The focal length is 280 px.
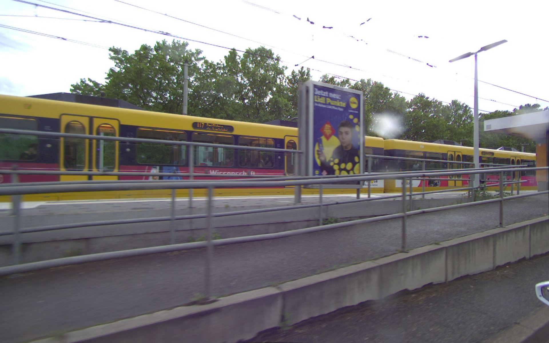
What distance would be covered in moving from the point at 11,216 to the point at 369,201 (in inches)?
209

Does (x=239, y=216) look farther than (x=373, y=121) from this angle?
No

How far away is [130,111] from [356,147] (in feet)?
22.8

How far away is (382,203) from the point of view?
5823 millimetres

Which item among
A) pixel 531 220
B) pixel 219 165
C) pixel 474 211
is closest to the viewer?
pixel 531 220

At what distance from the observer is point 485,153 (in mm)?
18579

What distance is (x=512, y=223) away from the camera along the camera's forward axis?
4.64 metres

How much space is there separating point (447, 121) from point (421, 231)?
57379 millimetres

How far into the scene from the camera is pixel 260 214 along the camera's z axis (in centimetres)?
439

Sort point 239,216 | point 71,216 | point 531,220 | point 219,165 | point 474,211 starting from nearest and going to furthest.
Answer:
point 71,216 < point 239,216 < point 531,220 < point 474,211 < point 219,165

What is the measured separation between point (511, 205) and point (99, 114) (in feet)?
36.0

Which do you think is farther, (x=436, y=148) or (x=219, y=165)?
(x=436, y=148)

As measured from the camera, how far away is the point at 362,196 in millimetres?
6529

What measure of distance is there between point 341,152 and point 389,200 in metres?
1.54

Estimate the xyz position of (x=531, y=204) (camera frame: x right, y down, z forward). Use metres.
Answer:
(5.96, 0.69, 6.59)

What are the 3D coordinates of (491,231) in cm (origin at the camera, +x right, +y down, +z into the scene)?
(320, 83, 419)

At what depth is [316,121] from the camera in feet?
16.7

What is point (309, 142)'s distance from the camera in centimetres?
499

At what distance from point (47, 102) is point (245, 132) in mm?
5834

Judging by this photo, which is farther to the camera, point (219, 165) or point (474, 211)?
point (219, 165)

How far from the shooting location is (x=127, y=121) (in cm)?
860

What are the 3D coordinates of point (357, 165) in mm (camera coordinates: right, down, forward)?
(1595, -155, 5519)

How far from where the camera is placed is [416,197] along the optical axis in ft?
21.0
